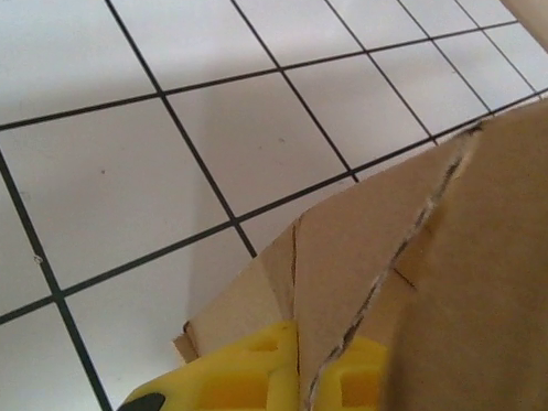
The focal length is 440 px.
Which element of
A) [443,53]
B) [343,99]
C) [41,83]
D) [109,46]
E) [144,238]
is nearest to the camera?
[144,238]

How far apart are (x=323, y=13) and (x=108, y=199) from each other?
268mm

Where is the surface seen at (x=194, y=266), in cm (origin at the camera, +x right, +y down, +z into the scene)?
(-4.3, 3.3, 24.1)

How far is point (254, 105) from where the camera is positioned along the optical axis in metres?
0.310

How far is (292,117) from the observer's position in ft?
1.042

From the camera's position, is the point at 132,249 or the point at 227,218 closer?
the point at 132,249

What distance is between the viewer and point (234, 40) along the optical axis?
33.5 cm

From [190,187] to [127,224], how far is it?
0.043 metres

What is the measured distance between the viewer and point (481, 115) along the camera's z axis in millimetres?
408

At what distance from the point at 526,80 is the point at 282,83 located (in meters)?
0.314

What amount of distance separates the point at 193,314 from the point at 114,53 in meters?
0.180

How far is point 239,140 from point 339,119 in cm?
8.8

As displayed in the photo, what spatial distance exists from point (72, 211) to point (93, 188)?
0.055ft

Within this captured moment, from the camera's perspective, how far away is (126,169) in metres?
0.253

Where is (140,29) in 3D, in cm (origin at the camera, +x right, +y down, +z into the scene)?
(-9.4, -12.5, 30.6)

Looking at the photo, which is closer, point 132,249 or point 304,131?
point 132,249

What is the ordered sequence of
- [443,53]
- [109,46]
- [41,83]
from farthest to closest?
[443,53] → [109,46] → [41,83]

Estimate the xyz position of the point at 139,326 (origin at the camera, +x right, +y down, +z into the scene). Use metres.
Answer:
(-0.065, 0.059, 0.217)

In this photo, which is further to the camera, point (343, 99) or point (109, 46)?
point (343, 99)

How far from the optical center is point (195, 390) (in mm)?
67

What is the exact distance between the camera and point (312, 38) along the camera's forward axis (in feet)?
1.216

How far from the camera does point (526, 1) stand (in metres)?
0.553

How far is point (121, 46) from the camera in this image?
293 millimetres
